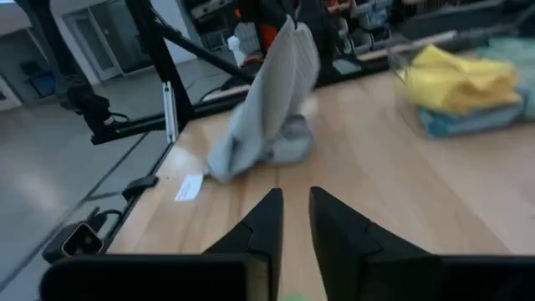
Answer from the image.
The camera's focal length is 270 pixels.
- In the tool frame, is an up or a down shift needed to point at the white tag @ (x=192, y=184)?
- down
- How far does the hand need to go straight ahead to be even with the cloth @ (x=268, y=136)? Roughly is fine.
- approximately 24 cm
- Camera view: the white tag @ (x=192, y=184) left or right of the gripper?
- left
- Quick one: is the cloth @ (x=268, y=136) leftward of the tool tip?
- yes
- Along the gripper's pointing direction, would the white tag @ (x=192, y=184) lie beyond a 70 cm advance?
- no
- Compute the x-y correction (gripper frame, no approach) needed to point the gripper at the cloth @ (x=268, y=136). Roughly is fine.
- 1 cm left, 5 cm down
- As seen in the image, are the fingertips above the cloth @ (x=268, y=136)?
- no
